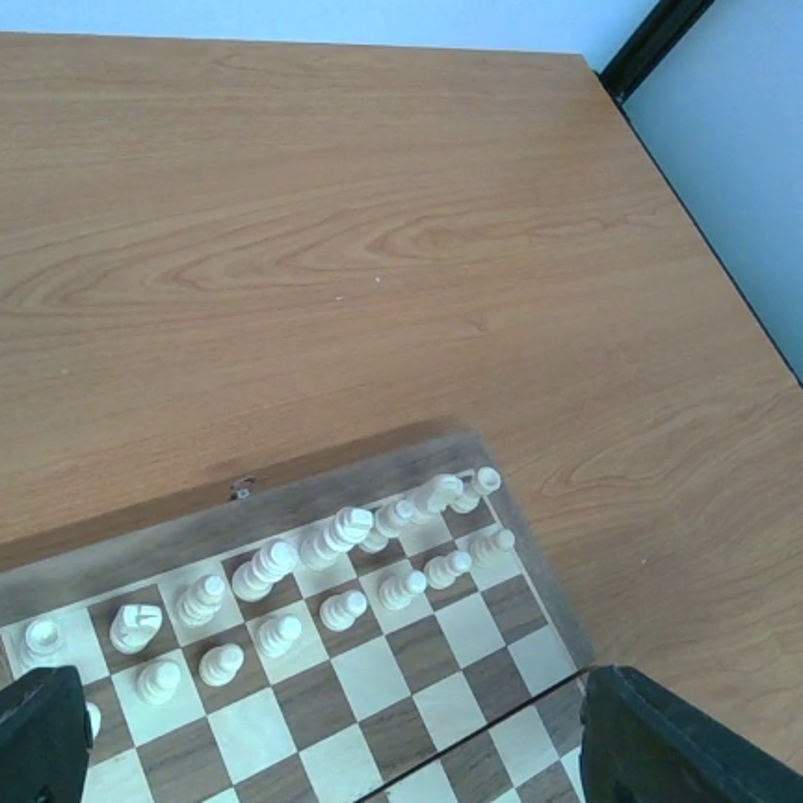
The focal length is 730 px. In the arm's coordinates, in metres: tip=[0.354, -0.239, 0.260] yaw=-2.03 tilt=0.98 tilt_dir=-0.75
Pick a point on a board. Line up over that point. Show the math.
Board: at (201, 781)
Going straight down, the gripper lands at: (109, 793)
Error right in the picture ≈ 0.035 m
Error up in the picture ≈ 0.005 m
Picture right, in the arm's axes = (cos(yaw), sin(yaw)) = (cos(-2.03), sin(-2.03)) = (-0.443, -0.896)
Picture up, in the arm's axes = (-sin(yaw), cos(yaw)) = (0.896, -0.443)
Move = error right * picture right + error up * picture up = 0.035 * (-0.443, -0.896) + 0.005 * (0.896, -0.443) = (-0.011, -0.034) m
Target = tip + move = (0.354, -0.239) + (-0.011, -0.034) = (0.343, -0.273) m
Length of the move = sqrt((-0.011)^2 + (-0.034)^2) = 0.036 m
Lined up already (within 0.02 m)? 0.036 >= 0.02, so no
